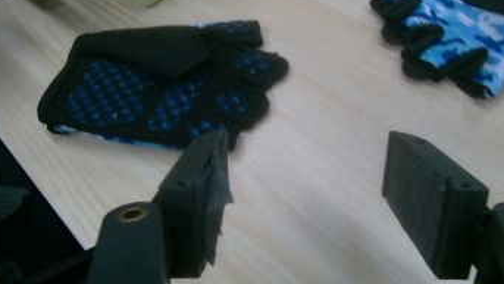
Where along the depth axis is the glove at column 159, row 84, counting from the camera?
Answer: Around 17.2 cm
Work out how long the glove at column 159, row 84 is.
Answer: Around 12.1 cm
